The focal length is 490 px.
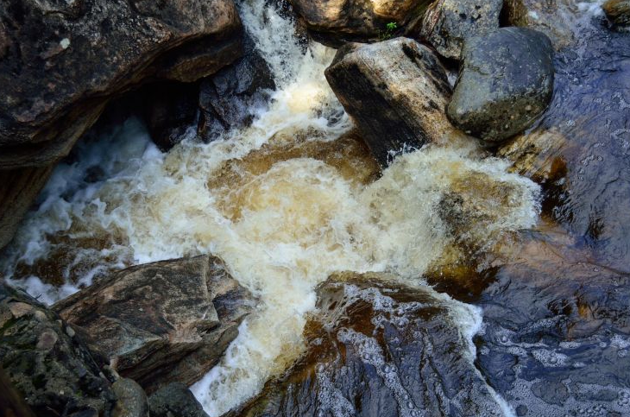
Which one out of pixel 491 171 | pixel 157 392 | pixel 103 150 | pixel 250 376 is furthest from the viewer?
pixel 103 150

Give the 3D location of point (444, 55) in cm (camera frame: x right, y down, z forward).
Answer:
(167, -197, 632)

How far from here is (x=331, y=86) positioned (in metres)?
6.13

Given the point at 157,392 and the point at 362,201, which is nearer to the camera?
the point at 157,392

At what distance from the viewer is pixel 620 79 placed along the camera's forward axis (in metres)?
5.59

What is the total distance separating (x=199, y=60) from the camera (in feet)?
20.2

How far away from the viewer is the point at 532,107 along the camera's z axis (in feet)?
17.8

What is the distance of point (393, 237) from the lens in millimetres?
5526

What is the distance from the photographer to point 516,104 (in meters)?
5.34

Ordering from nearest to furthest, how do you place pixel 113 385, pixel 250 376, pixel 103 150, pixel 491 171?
pixel 113 385
pixel 250 376
pixel 491 171
pixel 103 150

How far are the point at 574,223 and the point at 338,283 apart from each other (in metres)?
2.34

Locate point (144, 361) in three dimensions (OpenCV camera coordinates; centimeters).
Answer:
(-141, 126, 403)

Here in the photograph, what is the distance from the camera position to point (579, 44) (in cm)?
599

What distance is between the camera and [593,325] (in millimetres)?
3966

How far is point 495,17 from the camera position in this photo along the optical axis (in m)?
6.19

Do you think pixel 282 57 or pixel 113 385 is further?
pixel 282 57

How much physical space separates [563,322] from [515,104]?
2448 millimetres

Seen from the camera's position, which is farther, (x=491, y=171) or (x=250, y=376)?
(x=491, y=171)

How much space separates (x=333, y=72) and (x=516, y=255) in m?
3.00

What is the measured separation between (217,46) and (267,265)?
9.71 ft

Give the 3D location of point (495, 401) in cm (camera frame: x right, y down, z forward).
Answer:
(135, 145, 367)

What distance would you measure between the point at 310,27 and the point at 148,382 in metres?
5.07

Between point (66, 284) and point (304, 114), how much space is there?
3711mm
